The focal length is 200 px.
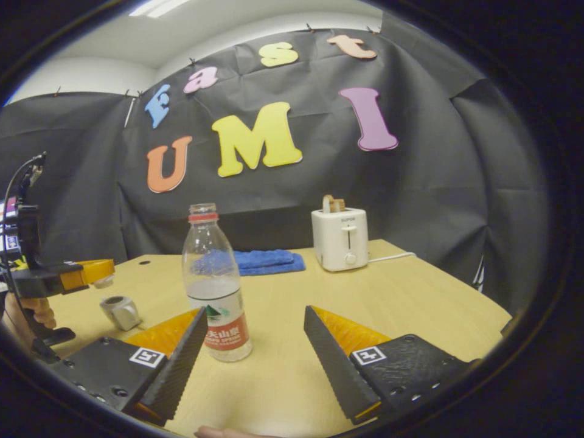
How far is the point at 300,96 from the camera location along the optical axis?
26.20 inches

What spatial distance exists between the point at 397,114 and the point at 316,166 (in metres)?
0.421

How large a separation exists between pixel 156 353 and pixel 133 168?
132.1cm

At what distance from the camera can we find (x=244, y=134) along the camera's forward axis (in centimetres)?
72.4

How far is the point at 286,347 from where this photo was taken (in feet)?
0.675

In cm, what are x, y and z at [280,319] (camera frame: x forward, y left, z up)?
(28.1, 1.3, -18.6)

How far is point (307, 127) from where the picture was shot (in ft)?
2.173

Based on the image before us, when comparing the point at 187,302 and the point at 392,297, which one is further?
the point at 187,302

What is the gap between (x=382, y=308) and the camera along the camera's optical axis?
0.898 ft

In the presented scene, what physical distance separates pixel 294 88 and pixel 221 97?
370 millimetres

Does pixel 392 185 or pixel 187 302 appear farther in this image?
pixel 392 185

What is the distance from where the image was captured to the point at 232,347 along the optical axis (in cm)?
17.3

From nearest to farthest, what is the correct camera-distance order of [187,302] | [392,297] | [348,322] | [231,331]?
[348,322]
[231,331]
[392,297]
[187,302]

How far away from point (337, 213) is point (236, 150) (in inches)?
20.66

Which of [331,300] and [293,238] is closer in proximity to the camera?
[331,300]

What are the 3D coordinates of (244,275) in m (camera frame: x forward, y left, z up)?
(0.505, 0.128, -0.177)

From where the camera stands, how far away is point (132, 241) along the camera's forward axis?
3.041 feet

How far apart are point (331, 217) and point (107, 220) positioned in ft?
4.333

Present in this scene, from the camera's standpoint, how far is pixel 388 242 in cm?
65.9

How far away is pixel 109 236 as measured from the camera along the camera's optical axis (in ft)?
2.747

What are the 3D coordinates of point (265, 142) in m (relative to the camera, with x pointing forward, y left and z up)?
(0.705, 0.093, 0.342)

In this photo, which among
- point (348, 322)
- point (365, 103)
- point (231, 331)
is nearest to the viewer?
point (348, 322)

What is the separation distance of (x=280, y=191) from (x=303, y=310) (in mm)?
496
